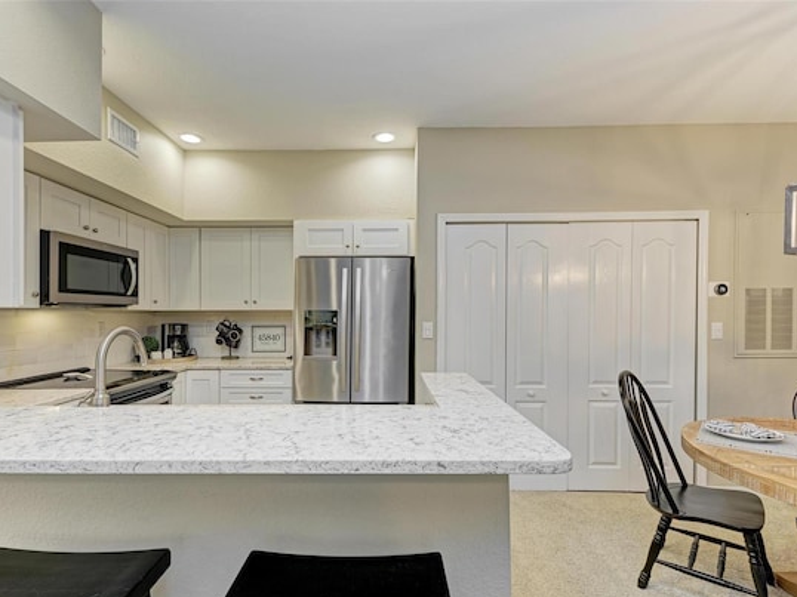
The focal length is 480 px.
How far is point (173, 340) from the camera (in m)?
4.289
